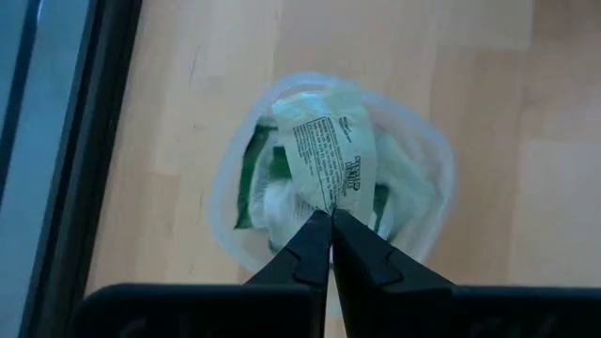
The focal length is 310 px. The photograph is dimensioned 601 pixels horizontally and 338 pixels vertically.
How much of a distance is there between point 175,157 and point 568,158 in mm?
216

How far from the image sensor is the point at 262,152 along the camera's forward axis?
125mm

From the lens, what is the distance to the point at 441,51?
0.167 m

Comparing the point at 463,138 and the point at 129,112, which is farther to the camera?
the point at 129,112

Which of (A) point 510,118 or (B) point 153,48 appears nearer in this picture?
(A) point 510,118

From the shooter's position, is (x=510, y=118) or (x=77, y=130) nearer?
(x=510, y=118)

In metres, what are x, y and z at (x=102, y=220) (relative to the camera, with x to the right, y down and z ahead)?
(-0.128, 0.031, 0.192)

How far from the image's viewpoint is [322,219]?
97 mm

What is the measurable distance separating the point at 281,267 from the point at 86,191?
0.172m

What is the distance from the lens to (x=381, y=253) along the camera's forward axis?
71 mm

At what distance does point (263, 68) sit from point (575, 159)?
6.81 inches

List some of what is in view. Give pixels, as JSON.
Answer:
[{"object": "small clear plastic bin", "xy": [434, 221]}]

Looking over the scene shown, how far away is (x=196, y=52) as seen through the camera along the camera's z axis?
193 millimetres

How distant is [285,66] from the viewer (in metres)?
0.181

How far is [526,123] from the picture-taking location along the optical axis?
156 millimetres

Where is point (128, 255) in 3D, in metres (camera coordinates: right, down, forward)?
(-0.108, 0.052, 0.186)

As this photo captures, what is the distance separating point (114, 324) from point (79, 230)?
183mm

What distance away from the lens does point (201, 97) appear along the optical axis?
7.43 inches
